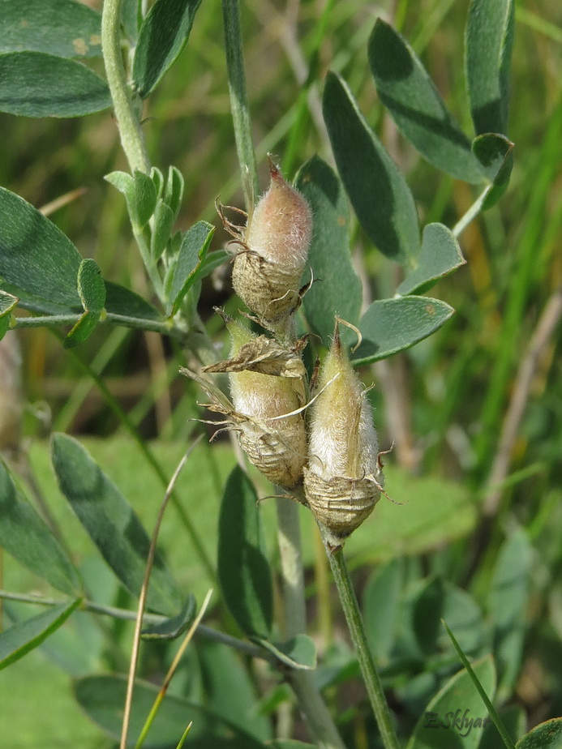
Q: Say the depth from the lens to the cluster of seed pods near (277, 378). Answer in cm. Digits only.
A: 10.8
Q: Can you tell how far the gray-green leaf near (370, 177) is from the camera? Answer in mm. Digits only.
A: 130
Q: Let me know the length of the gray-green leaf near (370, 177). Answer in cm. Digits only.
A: 2.2
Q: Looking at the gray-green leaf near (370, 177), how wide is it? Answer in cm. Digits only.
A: 0.6
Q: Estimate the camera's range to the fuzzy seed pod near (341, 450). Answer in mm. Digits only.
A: 105
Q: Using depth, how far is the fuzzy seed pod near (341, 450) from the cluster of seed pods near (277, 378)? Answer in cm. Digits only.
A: 0.9
